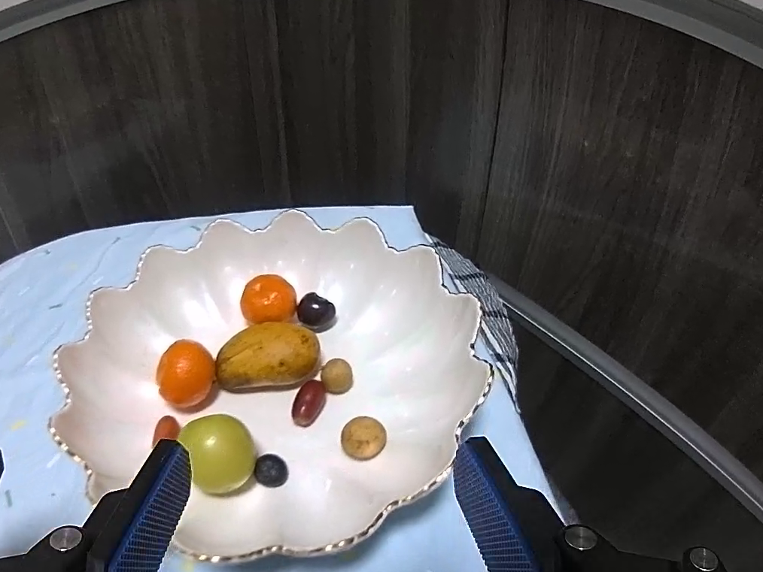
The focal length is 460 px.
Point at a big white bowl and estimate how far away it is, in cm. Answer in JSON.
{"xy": [135, 301], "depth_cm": 34.8}
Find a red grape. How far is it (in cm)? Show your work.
Position in the image: (308, 402)
Edges: (297, 425), (319, 382)
Size in pixels = sqrt((319 - 297)**2 + (425 - 382)**2) = 48 px
Physical size ~ 3.3 cm
Depth = focal length * physical size / size in pixels = 460 * 3.3 / 48 = 31.6 cm
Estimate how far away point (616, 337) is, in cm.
37.6
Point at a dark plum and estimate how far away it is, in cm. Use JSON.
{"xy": [317, 310], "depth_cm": 35.6}
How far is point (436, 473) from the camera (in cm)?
21.1
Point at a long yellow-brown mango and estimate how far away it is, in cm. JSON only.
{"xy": [268, 357], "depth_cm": 30.9}
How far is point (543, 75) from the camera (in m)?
0.315
